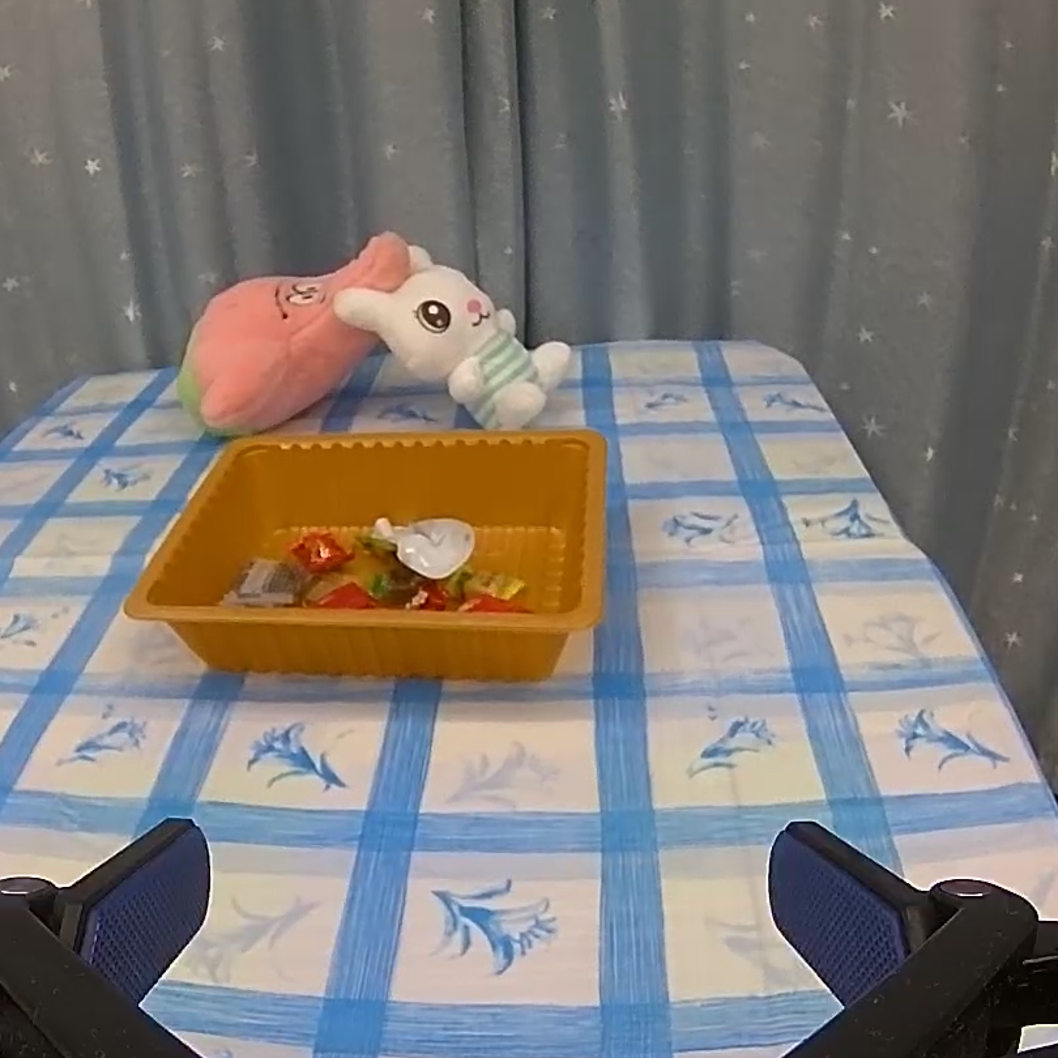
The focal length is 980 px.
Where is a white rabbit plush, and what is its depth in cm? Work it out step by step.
Position in the image: (438, 323)
Edges: (385, 291), (546, 400)
Size in the image = √((546 − 385)² + (400 − 291)²) = 194 px
Physical size ≈ 15.9 cm
Distance = focal length × physical size / size in the image = 980 × 15.9 / 194 = 80.3 cm
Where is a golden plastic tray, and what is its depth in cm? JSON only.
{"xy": [532, 494], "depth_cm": 67.1}
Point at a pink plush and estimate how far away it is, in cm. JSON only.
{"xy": [271, 346], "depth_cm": 79.1}
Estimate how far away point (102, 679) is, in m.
0.579
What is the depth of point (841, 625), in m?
0.576
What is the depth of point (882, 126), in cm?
87.5
